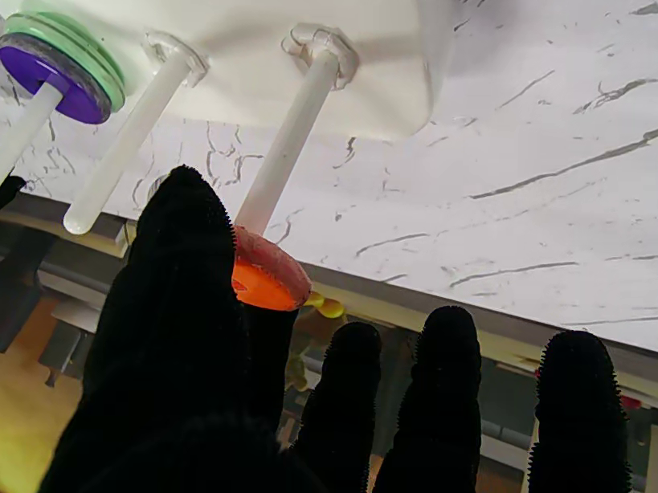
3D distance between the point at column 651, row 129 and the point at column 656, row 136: 0.004m.
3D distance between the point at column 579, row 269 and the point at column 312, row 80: 0.225m.
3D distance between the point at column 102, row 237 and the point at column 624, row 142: 0.924m.
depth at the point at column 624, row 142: 0.187m.
